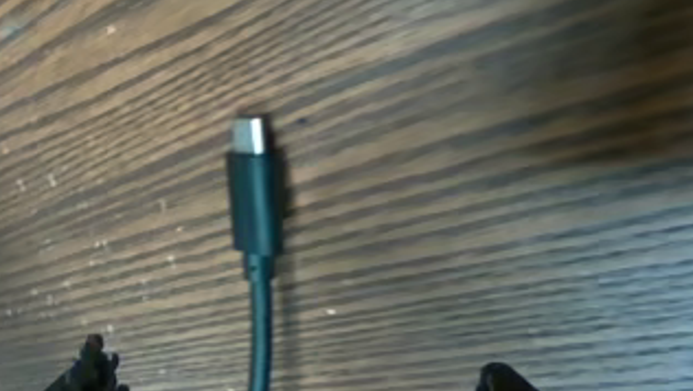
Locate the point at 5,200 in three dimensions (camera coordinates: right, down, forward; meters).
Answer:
(-0.093, 0.001, 0.189)

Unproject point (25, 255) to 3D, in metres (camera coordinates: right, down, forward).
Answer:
(-0.089, 0.017, 0.195)

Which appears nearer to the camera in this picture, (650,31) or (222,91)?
(650,31)

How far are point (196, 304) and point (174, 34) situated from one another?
0.066m

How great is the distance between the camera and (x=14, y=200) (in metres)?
0.188

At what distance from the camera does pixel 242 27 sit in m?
0.136

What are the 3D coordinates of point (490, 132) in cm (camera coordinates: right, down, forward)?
(2.5, -1.1, 12.4)

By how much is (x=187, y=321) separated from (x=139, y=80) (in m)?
0.061

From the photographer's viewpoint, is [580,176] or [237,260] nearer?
[580,176]

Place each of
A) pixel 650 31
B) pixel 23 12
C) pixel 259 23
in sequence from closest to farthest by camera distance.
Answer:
pixel 650 31 → pixel 259 23 → pixel 23 12

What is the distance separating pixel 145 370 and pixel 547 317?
4.32 inches

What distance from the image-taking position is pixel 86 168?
0.170m

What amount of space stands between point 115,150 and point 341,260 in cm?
6.0

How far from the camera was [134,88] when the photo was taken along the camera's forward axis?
0.505ft

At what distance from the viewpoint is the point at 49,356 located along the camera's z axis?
20.9 cm

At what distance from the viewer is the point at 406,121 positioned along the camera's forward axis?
129 millimetres

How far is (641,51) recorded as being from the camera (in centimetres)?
10.9

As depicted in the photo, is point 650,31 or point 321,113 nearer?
point 650,31

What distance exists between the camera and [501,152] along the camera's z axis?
0.124 meters

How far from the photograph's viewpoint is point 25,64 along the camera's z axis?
0.165 metres

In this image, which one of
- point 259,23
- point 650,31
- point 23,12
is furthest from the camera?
point 23,12

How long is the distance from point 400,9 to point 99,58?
7.2 cm

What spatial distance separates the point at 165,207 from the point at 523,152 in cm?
8.4
